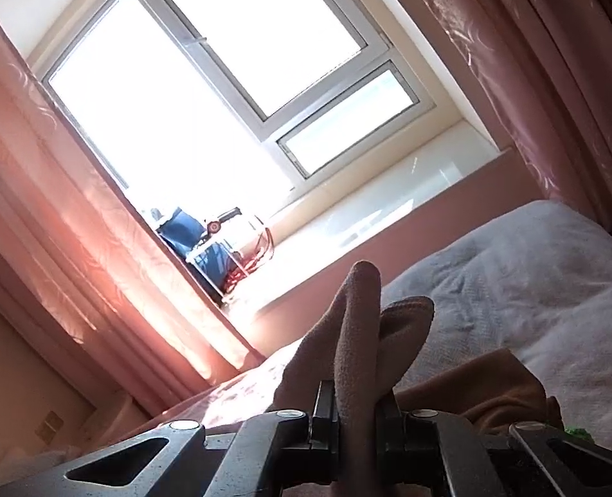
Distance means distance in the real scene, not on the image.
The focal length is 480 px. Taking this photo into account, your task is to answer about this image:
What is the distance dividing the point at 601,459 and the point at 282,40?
7.882ft

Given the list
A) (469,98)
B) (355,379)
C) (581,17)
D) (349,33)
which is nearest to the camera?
(355,379)

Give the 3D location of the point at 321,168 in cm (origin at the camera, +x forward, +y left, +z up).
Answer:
(246.0, -7.4, 41.1)

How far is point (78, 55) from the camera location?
2327 mm

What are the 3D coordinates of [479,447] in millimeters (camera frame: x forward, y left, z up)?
(77, -31, -36)

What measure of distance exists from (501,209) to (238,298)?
3.902ft

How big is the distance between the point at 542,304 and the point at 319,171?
1.902 metres

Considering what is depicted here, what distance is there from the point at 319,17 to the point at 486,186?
123.7cm

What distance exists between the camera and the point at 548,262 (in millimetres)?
691

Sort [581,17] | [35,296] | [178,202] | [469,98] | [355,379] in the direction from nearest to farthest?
[355,379]
[581,17]
[469,98]
[35,296]
[178,202]

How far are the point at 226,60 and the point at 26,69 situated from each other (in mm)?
1023

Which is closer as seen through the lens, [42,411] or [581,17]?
[581,17]

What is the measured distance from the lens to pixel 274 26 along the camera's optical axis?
7.175ft

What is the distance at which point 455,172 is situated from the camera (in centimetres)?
163.7

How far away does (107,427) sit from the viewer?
1763 mm

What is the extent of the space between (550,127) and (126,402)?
1.983 meters

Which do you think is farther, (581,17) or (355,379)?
(581,17)

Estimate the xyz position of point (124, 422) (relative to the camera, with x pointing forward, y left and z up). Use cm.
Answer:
(185.2, 78.9, -72.0)

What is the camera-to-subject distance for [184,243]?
230.3cm

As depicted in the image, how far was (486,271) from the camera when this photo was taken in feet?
2.646

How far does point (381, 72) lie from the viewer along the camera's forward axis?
7.393ft

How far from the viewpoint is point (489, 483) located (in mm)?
64
